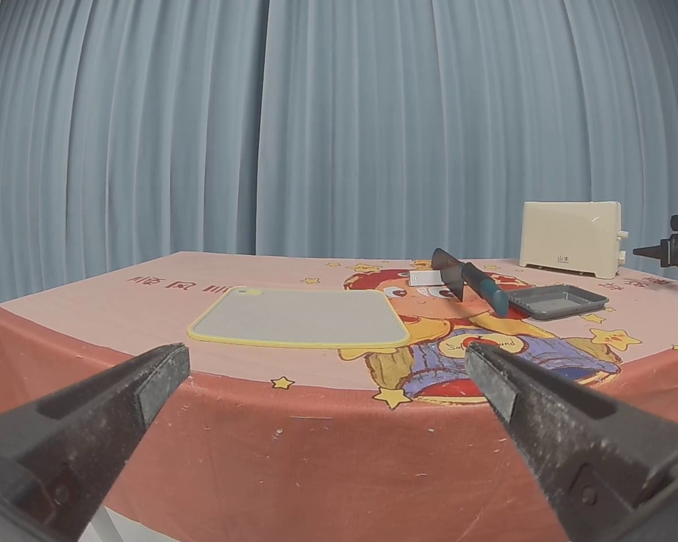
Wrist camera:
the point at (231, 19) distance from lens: 106cm
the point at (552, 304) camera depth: 40cm
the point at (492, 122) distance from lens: 113cm
